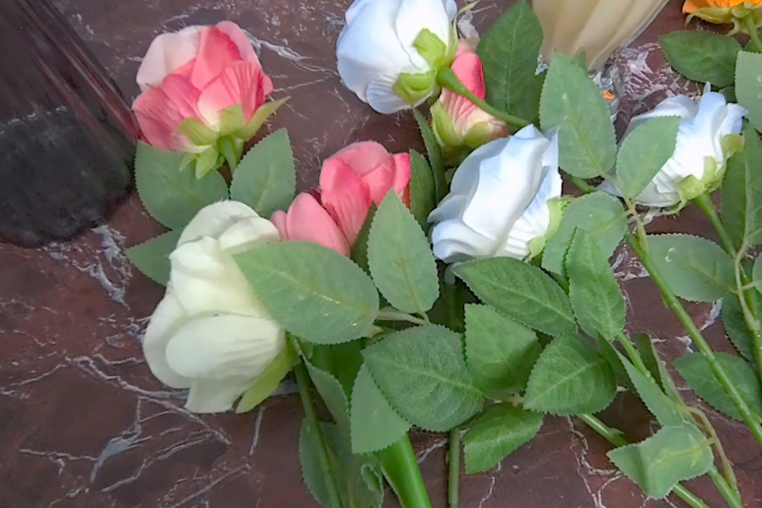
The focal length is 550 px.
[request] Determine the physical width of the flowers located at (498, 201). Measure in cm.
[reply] 5.5 cm
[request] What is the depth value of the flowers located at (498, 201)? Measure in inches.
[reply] 10.0 in
